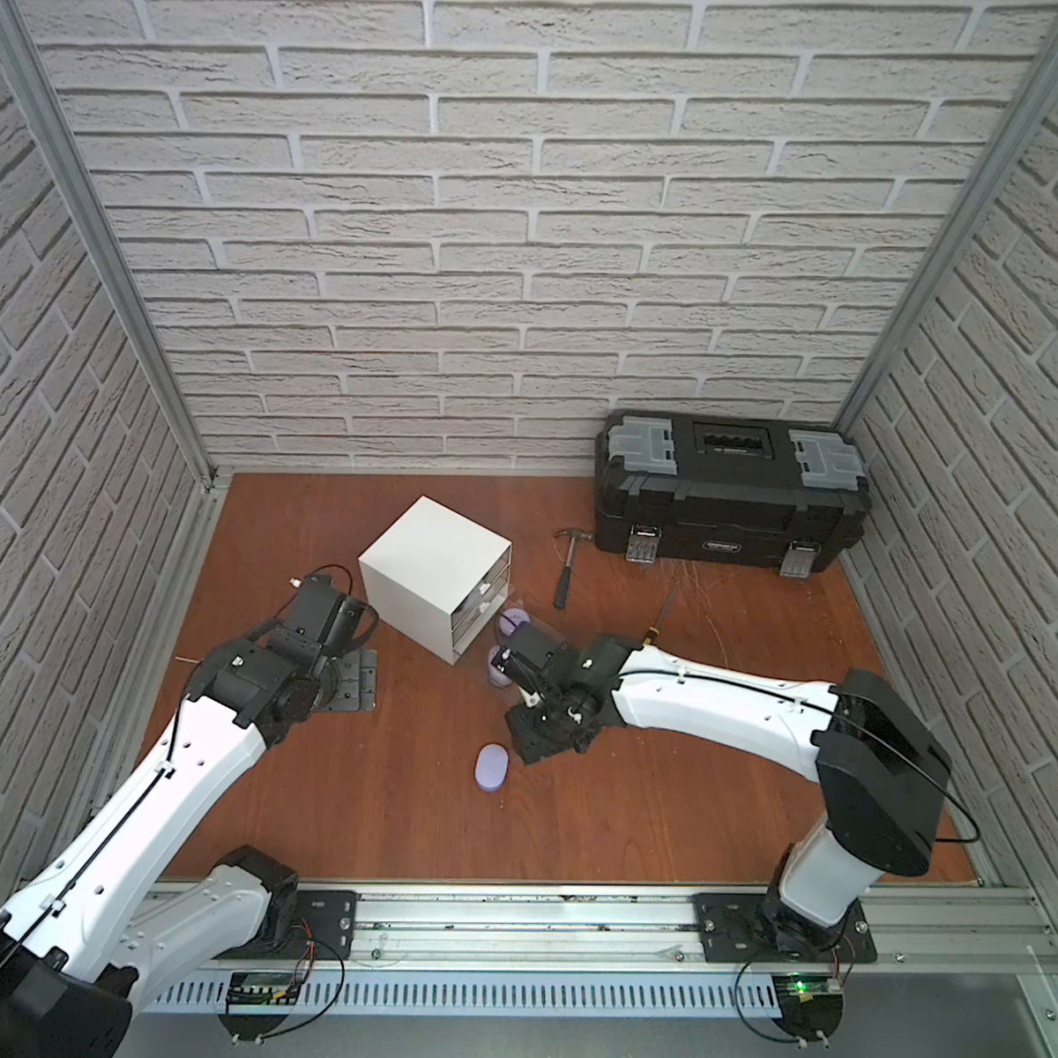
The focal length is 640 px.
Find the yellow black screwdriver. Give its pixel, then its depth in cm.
(674, 582), 106.8 cm
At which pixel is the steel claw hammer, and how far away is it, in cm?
(573, 535), 112.0 cm
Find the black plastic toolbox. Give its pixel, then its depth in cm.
(674, 484), 98.0 cm
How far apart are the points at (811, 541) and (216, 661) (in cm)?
88.8
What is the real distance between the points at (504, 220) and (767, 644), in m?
0.749
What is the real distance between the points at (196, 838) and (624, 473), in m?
0.751
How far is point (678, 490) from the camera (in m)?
0.977
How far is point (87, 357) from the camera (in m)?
0.893
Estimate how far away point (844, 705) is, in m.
0.485
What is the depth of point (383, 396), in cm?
112.8
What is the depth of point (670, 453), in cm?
101.2
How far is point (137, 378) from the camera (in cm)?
102.9
